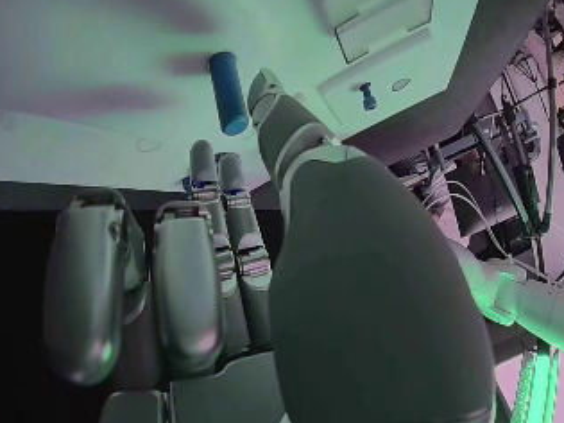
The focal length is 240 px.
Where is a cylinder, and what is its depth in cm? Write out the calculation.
Location: (222, 67)
Endpoints: (220, 52), (236, 133)
Size in the image = √((236 - 220)² + (133 - 52)²) = 83 px
Physical size ≈ 4.5 cm
Depth = focal length × physical size / size in the image = 240 × 4.5 / 83 = 13.0 cm
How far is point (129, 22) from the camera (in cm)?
9.1
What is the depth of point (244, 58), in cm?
15.0
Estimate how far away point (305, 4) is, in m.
0.125
